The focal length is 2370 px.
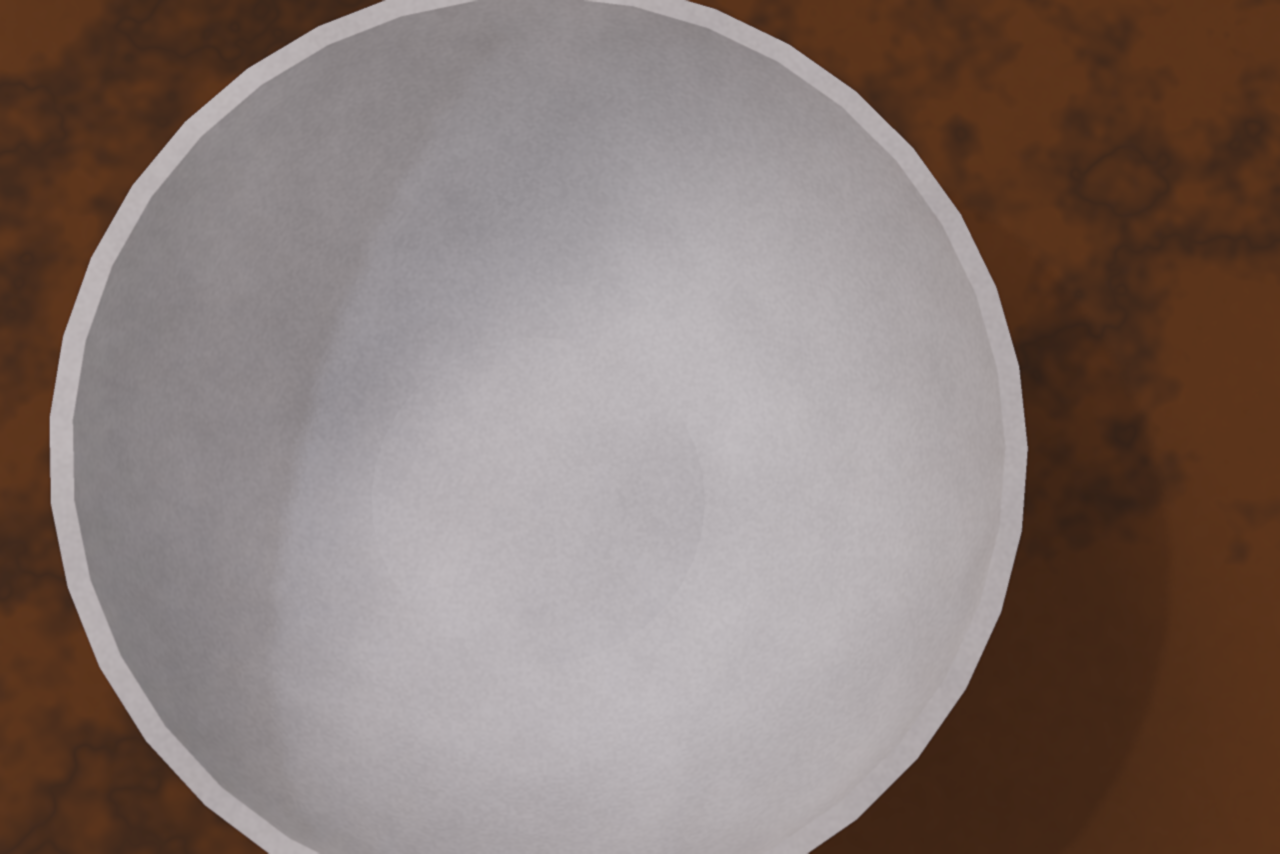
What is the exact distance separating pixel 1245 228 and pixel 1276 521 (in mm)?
48

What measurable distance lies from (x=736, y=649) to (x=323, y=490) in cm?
6.7

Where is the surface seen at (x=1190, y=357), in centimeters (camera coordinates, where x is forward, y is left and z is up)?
(37.8, -8.8, 1.1)

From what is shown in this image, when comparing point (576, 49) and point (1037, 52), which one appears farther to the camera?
point (1037, 52)

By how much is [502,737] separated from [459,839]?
0.024 meters

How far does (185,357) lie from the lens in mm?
343

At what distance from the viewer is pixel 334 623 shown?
355 mm

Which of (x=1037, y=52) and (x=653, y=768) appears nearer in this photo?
(x=653, y=768)

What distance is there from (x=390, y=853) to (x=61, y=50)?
0.471ft

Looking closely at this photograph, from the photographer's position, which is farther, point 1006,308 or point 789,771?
point 1006,308

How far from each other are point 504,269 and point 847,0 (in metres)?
0.074

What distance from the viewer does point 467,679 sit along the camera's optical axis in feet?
1.168

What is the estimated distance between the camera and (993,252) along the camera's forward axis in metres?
0.380

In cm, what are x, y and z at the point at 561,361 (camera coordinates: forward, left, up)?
(36.8, 1.2, 1.0)

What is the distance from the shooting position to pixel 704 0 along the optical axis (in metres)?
0.386

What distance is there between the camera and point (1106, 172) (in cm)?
38.4

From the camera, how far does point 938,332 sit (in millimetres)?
338

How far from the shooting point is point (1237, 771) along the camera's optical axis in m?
0.364

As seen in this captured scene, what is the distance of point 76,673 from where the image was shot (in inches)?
14.08

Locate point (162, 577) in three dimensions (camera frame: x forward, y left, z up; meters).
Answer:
(0.334, 0.067, -0.021)

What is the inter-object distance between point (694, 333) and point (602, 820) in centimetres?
7.8
